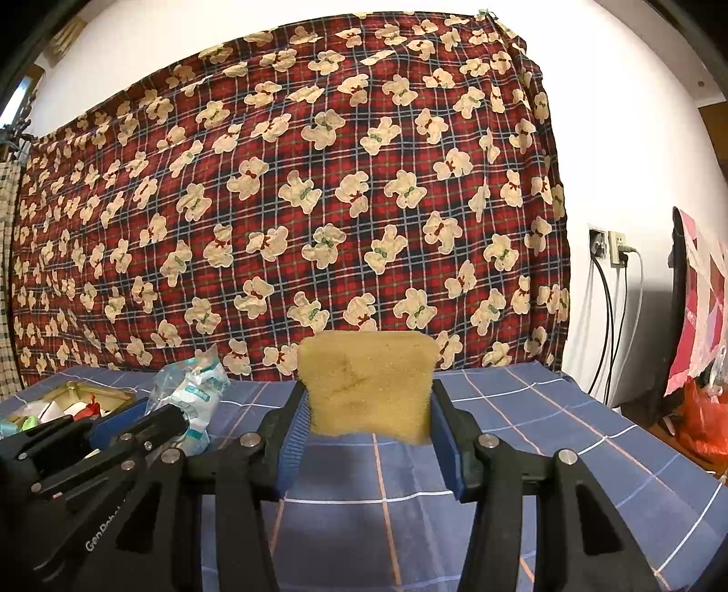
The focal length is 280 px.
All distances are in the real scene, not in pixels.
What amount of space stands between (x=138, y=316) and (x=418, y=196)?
593mm

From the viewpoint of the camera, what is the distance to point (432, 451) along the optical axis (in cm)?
27.4

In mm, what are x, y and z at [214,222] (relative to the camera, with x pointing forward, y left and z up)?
(412, 264, 157)

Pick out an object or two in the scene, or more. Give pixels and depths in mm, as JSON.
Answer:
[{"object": "swab bag", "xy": [194, 392], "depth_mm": 145}, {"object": "red plaid bear-print cloth", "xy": [296, 205], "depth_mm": 434}, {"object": "yellow sponge", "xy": [369, 387], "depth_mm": 104}]

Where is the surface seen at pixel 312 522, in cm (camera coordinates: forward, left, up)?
(17.8, 4.4, -16.9)

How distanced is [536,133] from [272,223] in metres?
0.554

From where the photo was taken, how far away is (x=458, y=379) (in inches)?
18.30

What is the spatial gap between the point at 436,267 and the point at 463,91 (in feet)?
1.284

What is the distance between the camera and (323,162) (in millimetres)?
426

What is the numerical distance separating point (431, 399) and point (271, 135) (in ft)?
1.573

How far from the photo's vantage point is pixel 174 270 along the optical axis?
16.45 inches

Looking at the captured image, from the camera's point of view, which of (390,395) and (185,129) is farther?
(185,129)

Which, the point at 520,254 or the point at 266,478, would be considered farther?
the point at 520,254

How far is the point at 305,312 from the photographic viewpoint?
475 mm

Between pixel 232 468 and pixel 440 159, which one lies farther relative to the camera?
pixel 440 159

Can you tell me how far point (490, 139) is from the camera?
16.94 inches

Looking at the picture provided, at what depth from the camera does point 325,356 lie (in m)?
0.110

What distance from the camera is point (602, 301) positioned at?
0.511 metres
